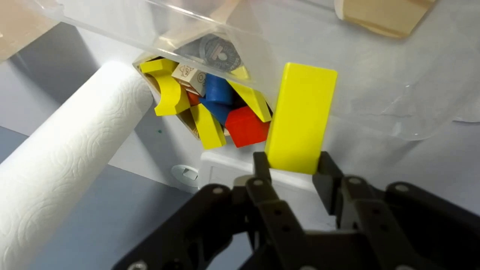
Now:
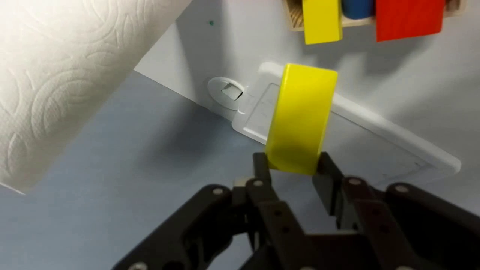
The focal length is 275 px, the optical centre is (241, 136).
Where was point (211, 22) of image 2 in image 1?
[160, 131]
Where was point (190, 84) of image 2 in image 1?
[159, 171]
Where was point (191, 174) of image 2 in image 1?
hidden
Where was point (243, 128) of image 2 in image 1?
hidden
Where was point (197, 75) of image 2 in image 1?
[162, 165]
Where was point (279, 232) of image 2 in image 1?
on the gripper
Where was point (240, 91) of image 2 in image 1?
[196, 173]
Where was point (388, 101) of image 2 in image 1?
hidden
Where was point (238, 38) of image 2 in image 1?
[181, 139]
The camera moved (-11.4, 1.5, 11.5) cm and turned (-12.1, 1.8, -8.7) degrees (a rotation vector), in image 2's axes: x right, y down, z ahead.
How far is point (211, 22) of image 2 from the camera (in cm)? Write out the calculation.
Same point in image 1: (160, 131)
Lens distortion: small
Without the rotation = (160, 131) rotated by (12.1, -1.8, 8.7) degrees = (154, 58)
Shift in x = 154 - 211 = -57 px
Pixels from centre = 154 - 241 = -87 px
Depth = (focal length * move right - pixels from centre * move ahead) / shift = (275 * (-11.4) - (-87) * 11.5) / (-57) = (-3135 - (-1000.5)) / (-57) = -2134.5 / (-57) = 37.4 cm
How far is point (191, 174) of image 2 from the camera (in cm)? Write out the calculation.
Same point in image 1: hidden, so can't triangulate
Depth: about 49.2 cm
